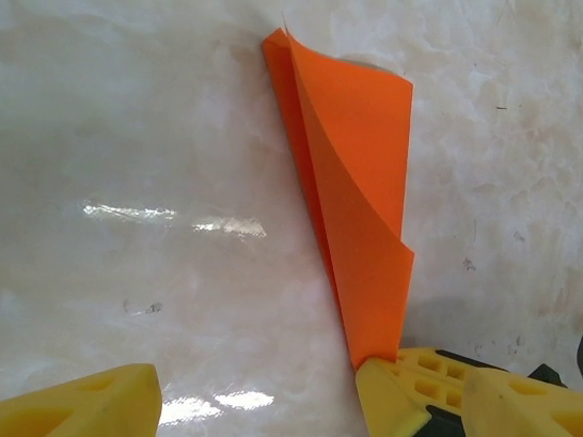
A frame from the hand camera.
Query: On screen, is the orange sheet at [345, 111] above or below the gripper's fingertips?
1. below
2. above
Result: 2.
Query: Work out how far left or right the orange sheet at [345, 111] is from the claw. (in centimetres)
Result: Right: 1.4 cm
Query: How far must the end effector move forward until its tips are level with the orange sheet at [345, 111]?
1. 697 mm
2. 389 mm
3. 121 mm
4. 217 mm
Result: 3.
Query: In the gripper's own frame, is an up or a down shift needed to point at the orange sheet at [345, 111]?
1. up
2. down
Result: 1.
